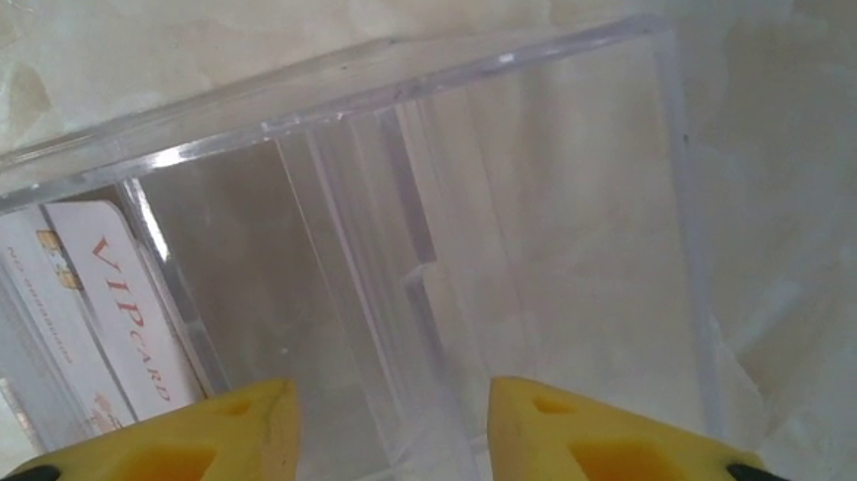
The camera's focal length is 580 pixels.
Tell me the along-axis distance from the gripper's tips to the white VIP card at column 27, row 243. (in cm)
3.0 centimetres
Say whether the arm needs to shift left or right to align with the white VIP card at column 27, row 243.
left
